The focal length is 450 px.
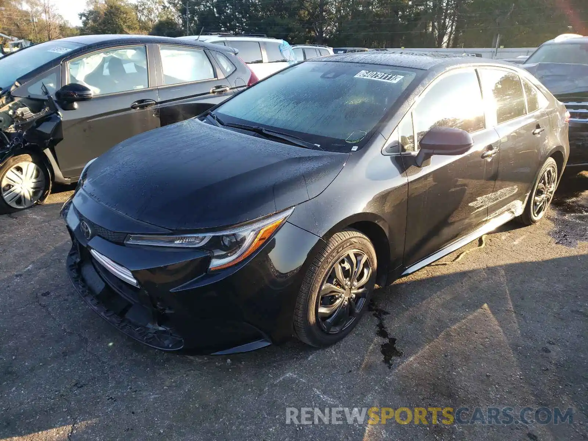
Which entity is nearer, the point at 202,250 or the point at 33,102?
the point at 202,250

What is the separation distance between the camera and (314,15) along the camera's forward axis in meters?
49.3

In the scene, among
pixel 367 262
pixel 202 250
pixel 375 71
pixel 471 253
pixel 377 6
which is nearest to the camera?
pixel 202 250

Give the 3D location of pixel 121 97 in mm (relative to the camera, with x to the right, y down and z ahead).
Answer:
(-1825, -1300, 4742)

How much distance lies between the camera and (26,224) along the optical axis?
412 centimetres

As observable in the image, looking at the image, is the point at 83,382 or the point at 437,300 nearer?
the point at 83,382

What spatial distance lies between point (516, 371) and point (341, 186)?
1479 mm

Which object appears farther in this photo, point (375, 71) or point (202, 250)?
point (375, 71)

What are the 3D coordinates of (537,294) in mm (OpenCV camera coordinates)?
(1842, 564, 3398)

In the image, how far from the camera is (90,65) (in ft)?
15.2

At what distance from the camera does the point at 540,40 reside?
3859 centimetres

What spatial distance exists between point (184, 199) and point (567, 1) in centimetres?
4453

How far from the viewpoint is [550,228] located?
15.1 feet

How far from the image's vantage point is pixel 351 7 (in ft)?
158

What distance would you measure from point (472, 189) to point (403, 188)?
85 cm

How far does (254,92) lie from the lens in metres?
3.57

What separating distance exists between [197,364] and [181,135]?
58.8 inches

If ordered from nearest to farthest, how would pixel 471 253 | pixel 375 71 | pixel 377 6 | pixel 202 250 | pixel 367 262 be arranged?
pixel 202 250 < pixel 367 262 < pixel 375 71 < pixel 471 253 < pixel 377 6

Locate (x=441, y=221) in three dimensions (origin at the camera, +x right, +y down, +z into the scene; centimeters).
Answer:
(103, 0, 312)

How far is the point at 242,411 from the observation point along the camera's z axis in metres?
2.21

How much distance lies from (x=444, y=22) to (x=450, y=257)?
155 ft

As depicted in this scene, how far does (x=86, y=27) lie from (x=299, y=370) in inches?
2871

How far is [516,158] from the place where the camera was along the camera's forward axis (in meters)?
3.70
